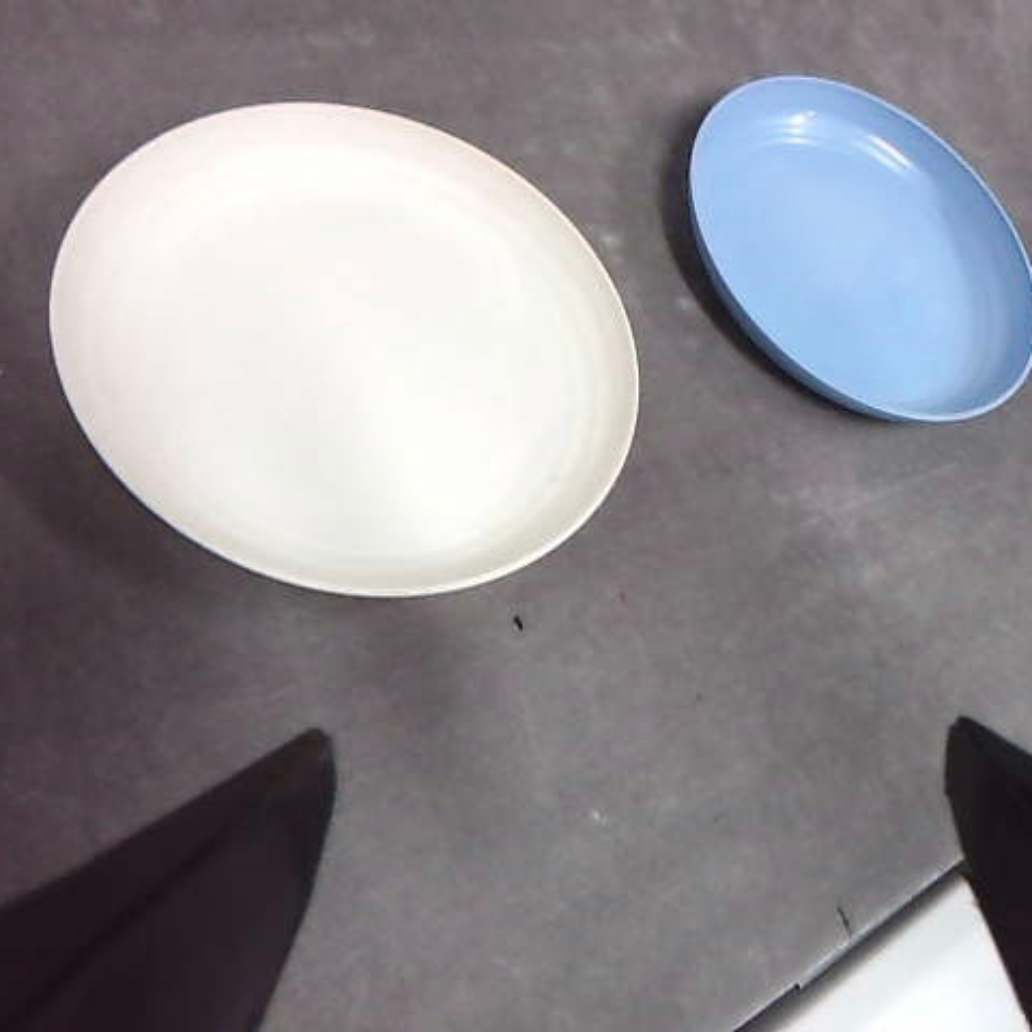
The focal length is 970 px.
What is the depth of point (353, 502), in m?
0.342
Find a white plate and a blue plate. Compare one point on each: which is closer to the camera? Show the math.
White plate: at (342, 347), depth ~ 36.5 cm
Blue plate: at (865, 241), depth ~ 50.7 cm
Depths: 36.5 < 50.7
Closer to the camera: white plate
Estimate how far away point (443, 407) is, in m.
0.372
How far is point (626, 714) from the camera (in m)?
0.354
